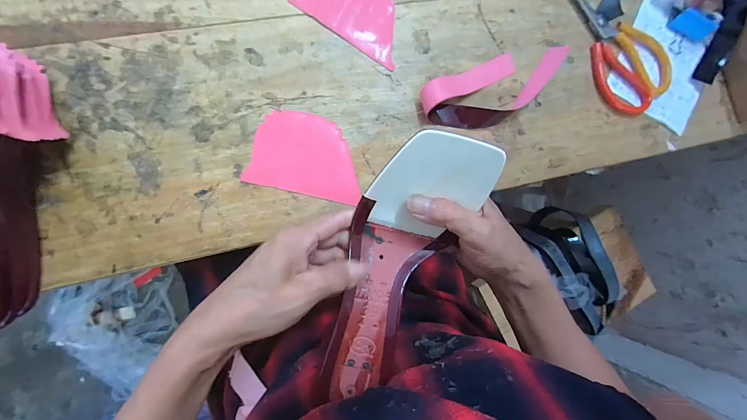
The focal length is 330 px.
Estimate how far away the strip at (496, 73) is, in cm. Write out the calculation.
Edge pixels: (420, 102), (570, 49)
Physical size: about 19.1 cm
Size in pixels = sqrt((570 - 420)^2 + (102 - 49)^2) = 159 px
Depth = focal length * physical size / size in pixels = 330 * 19.1 / 159 = 39.6 cm
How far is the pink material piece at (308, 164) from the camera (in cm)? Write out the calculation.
Edge pixels: (242, 173), (360, 198)
Physical size: about 13.3 cm
Size in pixels = sqrt((360 - 242)^2 + (198 - 173)^2) = 121 px
Depth = focal length * physical size / size in pixels = 330 * 13.3 / 121 = 36.3 cm
